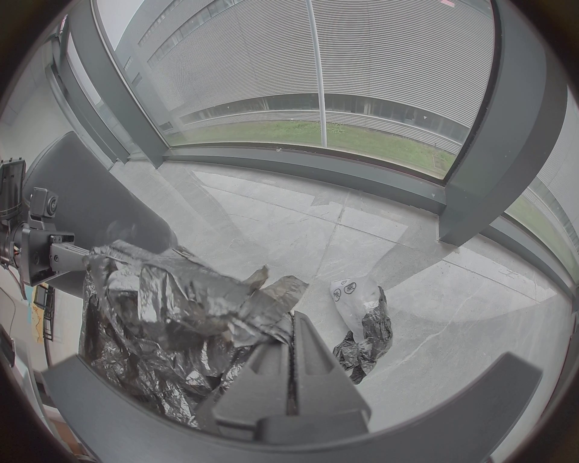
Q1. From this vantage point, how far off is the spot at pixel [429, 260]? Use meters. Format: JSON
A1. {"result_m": 0.277}

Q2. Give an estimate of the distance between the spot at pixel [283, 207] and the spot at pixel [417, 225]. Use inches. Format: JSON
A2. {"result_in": 13.7}

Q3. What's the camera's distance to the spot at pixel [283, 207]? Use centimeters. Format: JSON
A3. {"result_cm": 42.3}

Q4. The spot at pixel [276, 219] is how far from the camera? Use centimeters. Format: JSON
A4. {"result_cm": 40.8}

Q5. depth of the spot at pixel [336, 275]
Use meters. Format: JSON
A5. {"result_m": 0.311}

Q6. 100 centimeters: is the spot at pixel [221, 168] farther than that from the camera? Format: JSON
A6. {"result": false}

